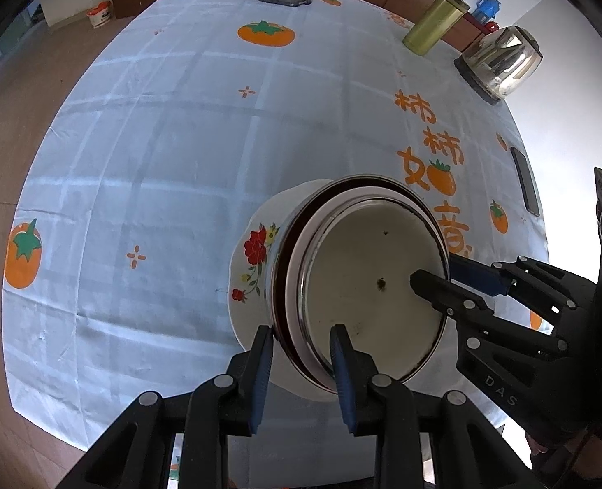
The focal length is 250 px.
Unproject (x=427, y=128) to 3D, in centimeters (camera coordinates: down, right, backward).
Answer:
(-18.0, 19.1, -32.1)

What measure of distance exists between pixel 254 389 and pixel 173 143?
0.802 feet

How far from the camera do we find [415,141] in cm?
30.4

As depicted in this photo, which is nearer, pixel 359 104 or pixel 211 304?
pixel 211 304

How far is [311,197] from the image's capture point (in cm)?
11.5

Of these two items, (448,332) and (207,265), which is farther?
(448,332)

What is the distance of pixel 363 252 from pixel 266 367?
0.095 metres

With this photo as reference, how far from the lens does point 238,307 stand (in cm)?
16.9

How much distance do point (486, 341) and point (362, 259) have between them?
9.2 cm

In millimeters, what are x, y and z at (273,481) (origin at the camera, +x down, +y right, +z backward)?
(241, -28, -173)

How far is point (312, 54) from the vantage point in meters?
0.298

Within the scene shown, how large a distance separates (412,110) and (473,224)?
0.629 feet

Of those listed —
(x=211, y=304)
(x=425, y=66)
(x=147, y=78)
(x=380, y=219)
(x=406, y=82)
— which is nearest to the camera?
(x=380, y=219)

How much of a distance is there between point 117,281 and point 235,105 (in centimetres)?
22.1

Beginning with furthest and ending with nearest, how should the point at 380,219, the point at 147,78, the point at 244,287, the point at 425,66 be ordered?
the point at 425,66, the point at 147,78, the point at 244,287, the point at 380,219

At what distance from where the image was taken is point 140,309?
0.607 ft

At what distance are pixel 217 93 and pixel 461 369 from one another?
33.2 cm

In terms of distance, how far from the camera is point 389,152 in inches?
11.25

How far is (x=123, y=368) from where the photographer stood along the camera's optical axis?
168 millimetres

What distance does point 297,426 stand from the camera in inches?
7.67

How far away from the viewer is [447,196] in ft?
0.977

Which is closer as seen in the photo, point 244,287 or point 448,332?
point 244,287

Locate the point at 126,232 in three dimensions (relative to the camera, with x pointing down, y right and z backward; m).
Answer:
(-0.015, -0.162, -0.195)
